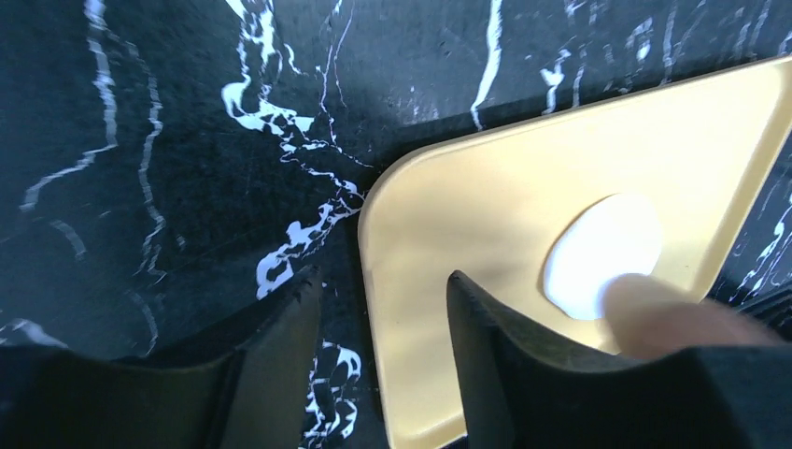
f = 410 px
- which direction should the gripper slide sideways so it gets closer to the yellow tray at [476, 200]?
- Right
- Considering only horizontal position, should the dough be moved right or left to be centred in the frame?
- Left
